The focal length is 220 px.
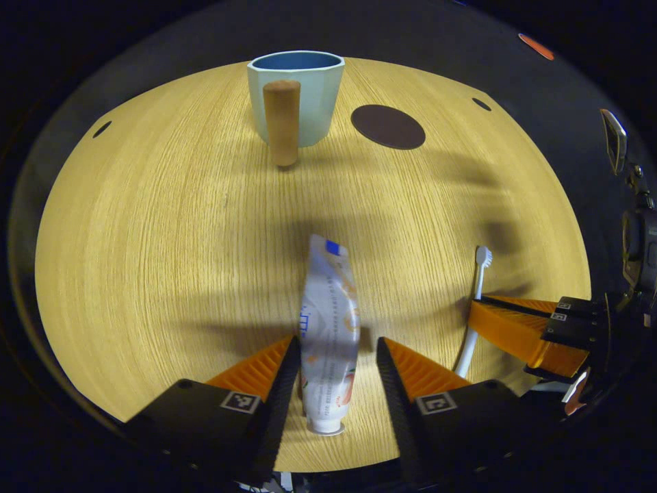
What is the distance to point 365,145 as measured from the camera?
7.77 inches

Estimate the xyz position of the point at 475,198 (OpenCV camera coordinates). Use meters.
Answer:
(0.162, -0.061, 0.198)

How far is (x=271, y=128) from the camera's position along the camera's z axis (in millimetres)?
119

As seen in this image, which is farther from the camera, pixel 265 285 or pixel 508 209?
pixel 508 209

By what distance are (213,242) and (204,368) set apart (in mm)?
115

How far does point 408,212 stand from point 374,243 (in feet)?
0.16

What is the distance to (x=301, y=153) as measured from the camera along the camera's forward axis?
0.19m

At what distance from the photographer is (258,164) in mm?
178

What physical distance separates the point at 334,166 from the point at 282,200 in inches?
2.32

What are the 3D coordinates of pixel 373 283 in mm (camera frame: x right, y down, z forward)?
(34, 31, 160)

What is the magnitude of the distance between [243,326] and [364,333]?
0.09 m

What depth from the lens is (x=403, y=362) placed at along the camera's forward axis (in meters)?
0.10

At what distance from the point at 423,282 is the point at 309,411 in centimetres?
14.6

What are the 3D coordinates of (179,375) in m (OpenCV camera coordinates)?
(-0.126, 0.121, 0.120)

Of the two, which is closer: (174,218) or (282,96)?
(282,96)

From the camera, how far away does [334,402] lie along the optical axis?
0.370ft

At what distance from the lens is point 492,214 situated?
0.20 meters

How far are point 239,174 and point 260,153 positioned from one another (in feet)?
0.11

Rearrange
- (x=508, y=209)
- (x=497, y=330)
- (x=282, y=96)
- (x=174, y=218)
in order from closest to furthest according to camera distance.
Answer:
(x=282, y=96) → (x=497, y=330) → (x=174, y=218) → (x=508, y=209)

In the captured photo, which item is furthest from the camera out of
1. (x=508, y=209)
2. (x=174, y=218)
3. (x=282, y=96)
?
(x=508, y=209)

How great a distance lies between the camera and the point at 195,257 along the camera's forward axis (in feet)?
0.49

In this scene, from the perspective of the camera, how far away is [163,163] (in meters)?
0.17

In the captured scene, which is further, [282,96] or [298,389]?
[298,389]
